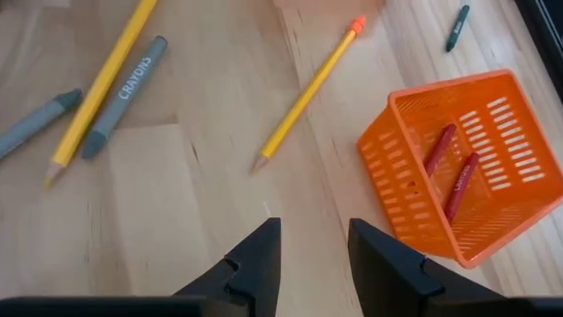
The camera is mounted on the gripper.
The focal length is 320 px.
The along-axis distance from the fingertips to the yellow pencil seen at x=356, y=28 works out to 20.2 centimetres.
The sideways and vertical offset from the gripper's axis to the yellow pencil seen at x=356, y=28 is 4.6 centimetres right and 8.0 centimetres up.
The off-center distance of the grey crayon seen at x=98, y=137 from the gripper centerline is 11.1 centimetres left.
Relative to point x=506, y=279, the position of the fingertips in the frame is higher.
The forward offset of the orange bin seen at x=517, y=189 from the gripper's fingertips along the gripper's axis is 15.5 centimetres.
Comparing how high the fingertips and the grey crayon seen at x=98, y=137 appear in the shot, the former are lower.
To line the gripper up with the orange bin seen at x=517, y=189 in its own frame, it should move 18.7 centimetres right and 5.0 centimetres down.
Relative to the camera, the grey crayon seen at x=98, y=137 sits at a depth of 16.5 centimetres.
